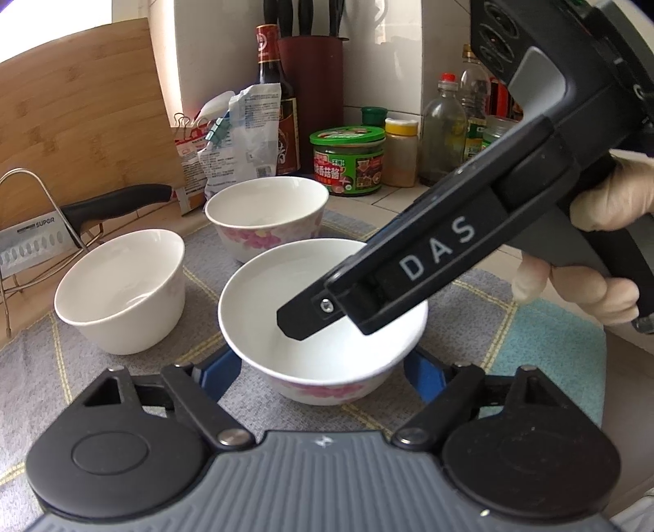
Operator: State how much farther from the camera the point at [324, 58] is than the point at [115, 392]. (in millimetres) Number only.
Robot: 304
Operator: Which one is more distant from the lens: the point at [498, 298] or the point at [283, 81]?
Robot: point at [283, 81]
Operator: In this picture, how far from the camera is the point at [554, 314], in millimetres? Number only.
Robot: 203
